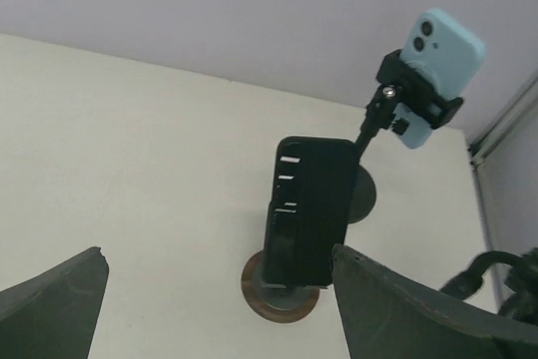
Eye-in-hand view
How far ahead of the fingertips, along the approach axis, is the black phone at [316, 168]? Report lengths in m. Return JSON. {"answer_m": 0.172}
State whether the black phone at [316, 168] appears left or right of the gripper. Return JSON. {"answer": "right"}
